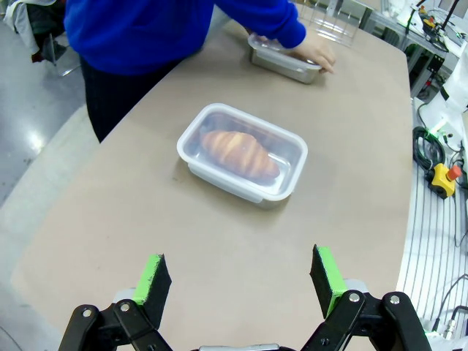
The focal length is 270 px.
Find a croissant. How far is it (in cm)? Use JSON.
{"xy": [235, 150], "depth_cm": 43.0}
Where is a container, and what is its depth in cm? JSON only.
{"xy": [285, 148], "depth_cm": 44.6}
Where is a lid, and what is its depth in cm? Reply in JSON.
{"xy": [264, 45], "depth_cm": 58.1}
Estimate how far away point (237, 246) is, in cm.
39.1
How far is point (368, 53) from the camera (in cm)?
73.1
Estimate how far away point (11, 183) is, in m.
1.313
